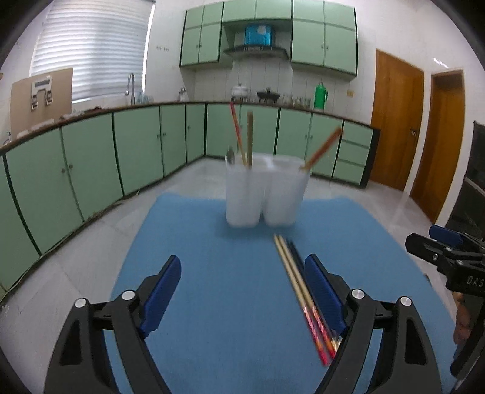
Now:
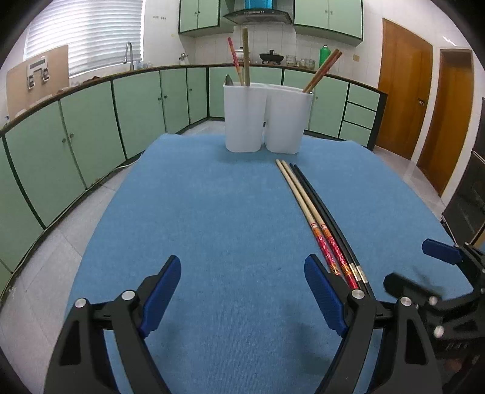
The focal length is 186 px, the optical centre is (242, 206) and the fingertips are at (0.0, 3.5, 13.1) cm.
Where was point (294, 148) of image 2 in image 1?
[291, 219]
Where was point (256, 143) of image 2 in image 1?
[255, 217]
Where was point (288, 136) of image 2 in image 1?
[285, 211]
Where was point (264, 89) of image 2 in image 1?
[265, 173]
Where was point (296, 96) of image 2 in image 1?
[295, 178]
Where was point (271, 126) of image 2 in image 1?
[270, 202]
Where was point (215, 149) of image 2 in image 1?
[216, 220]
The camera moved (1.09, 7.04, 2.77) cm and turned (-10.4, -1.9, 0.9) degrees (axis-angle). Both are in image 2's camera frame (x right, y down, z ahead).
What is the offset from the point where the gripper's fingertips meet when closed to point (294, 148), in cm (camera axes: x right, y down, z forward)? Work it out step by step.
In image 1: (291, 219)
Lens distortion: too large to triangulate
Depth ≈ 32.7 cm
Right of the camera ≈ 9.7 cm
Down from the camera ≈ -10.7 cm
Offset = (right, down, depth) - fingertips = (9.7, -10.7, 32.7) - (0.0, 3.5, 13.1) = (9.7, -14.2, 19.6) cm
If I closed now, would that point be between the fingertips? no
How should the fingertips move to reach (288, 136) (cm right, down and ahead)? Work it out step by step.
In image 1: (285, 211)
Lens distortion: too large to triangulate
Depth ≈ 30.5 cm
Right of the camera ≈ 8.0 cm
Down from the camera ≈ -12.2 cm
Offset = (right, down, depth) - fingertips = (8.0, -12.2, 30.5) - (0.0, 3.5, 13.1) = (8.0, -15.7, 17.4) cm
If I closed now, would that point be between the fingertips? no
